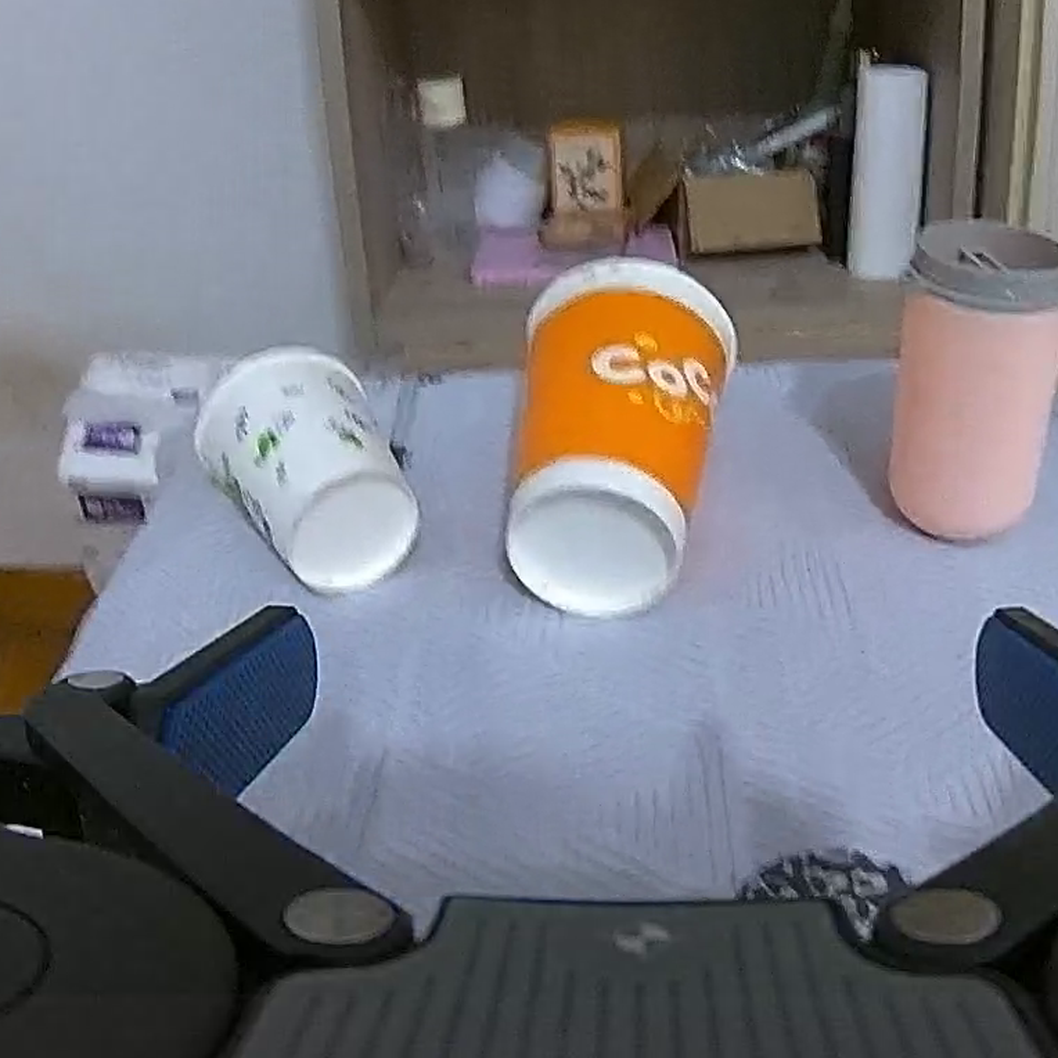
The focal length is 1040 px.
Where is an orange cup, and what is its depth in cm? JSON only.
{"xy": [616, 436], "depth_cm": 35.1}
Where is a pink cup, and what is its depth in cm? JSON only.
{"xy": [976, 388], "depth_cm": 35.4}
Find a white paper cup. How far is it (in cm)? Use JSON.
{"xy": [305, 446], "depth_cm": 35.8}
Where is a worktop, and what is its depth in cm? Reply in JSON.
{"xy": [762, 700], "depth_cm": 31.8}
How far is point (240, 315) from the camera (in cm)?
115.8
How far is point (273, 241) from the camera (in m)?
1.117
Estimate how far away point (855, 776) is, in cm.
28.6
